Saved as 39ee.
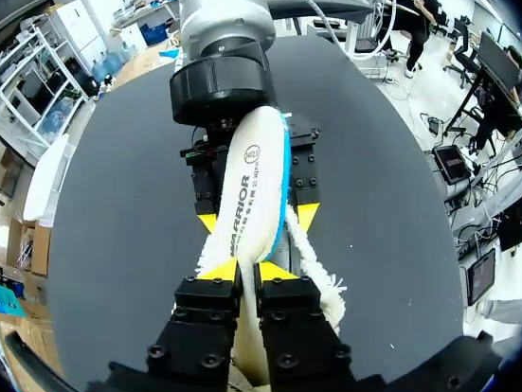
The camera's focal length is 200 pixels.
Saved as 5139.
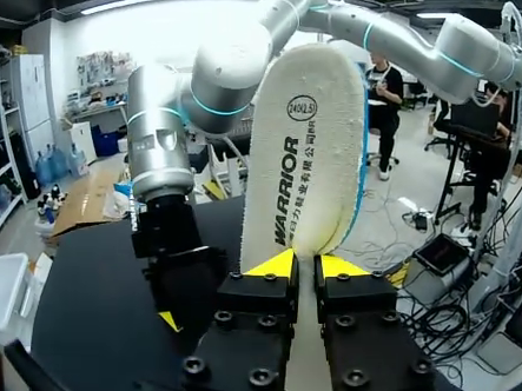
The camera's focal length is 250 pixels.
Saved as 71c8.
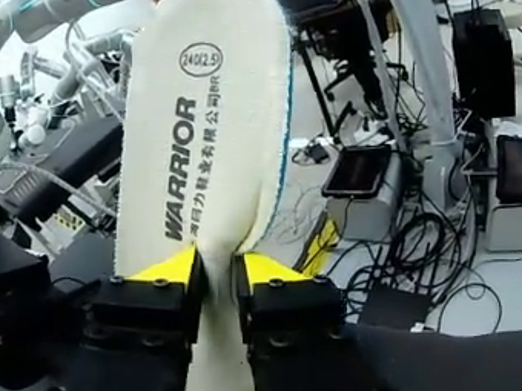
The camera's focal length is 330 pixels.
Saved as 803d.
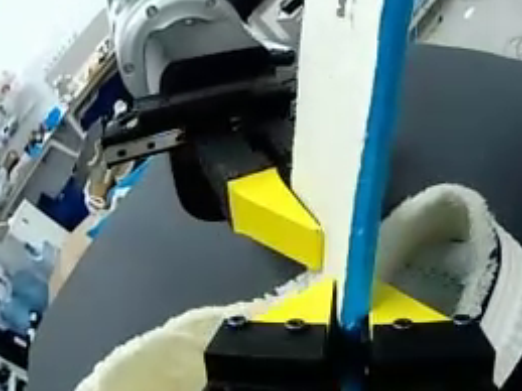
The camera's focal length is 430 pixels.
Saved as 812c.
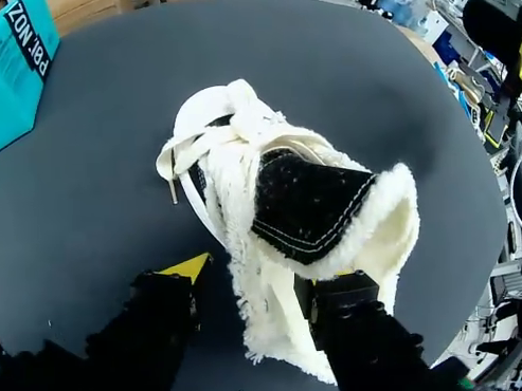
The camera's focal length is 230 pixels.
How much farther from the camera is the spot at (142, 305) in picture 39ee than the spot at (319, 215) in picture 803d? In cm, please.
5 centimetres
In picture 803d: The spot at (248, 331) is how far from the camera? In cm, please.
about 9 centimetres
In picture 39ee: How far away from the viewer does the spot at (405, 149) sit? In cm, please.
about 23 centimetres
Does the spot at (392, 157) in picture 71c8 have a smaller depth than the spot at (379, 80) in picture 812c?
no
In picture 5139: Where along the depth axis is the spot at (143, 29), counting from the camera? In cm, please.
about 336 centimetres
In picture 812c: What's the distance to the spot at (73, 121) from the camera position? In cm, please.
about 17 centimetres
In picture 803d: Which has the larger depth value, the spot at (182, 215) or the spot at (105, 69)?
the spot at (105, 69)
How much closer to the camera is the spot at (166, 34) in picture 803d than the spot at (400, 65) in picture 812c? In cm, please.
8 centimetres
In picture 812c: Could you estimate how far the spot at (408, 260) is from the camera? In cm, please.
about 20 centimetres
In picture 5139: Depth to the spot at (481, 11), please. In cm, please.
about 222 centimetres
